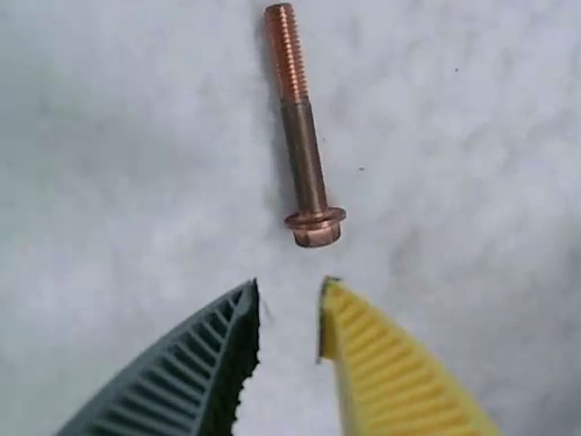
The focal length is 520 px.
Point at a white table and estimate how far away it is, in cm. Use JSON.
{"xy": [528, 111], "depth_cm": 17.2}
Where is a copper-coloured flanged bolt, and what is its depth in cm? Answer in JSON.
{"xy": [306, 123], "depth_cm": 16.3}
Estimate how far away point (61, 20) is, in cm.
16.1
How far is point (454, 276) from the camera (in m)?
0.187
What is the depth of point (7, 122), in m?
0.168
